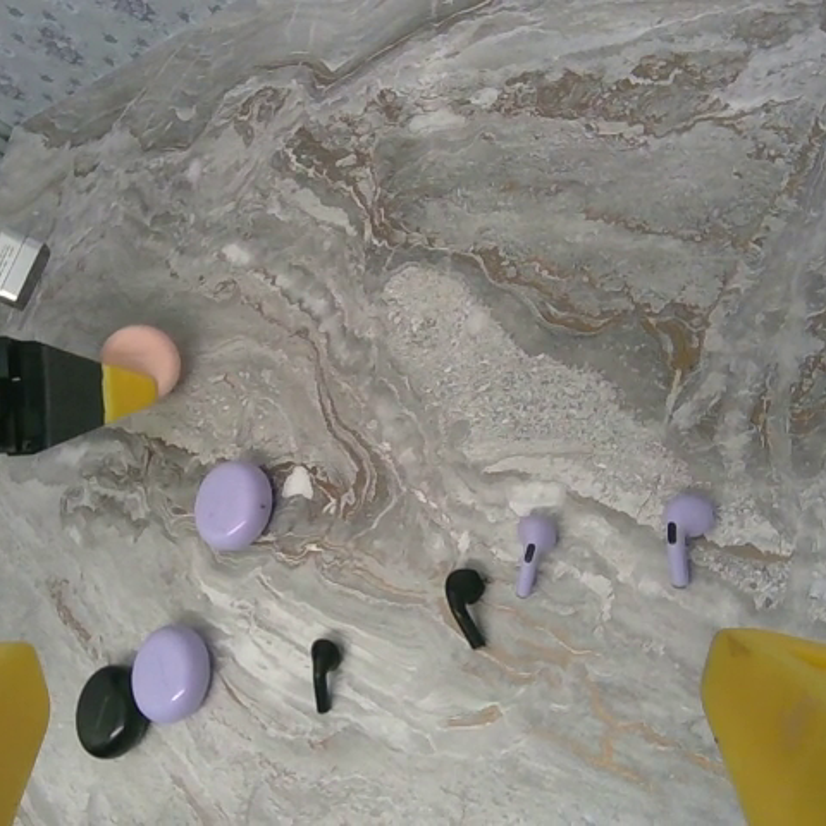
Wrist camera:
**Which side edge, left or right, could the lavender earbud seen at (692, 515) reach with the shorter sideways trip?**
right

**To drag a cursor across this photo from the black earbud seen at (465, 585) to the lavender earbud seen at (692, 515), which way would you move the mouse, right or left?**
right

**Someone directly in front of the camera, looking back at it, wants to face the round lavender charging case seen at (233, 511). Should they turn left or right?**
right

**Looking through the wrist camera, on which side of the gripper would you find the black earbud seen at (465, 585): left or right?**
right

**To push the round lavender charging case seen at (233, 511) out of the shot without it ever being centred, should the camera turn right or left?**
right

